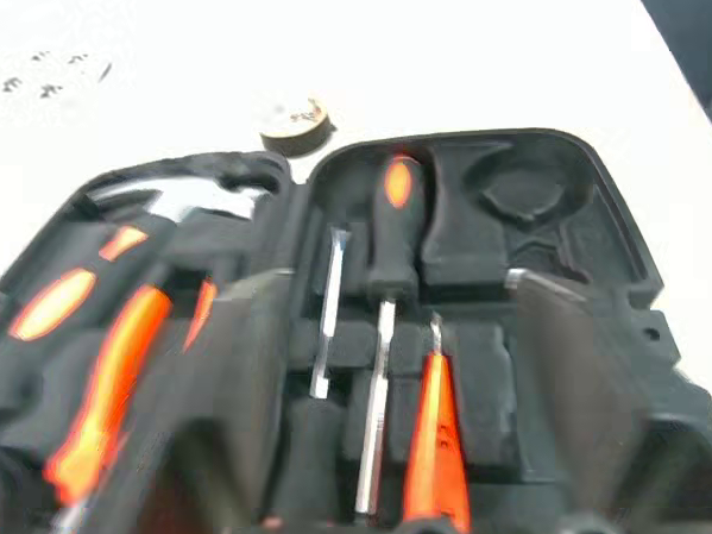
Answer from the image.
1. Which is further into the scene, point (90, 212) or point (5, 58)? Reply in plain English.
point (5, 58)
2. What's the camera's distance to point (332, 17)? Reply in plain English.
I'd estimate 431 millimeters.
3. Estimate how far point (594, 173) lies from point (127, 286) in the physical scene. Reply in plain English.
Close to 209 millimeters.
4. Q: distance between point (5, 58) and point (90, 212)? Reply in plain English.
About 395 millimeters apart.
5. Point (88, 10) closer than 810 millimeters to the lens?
yes
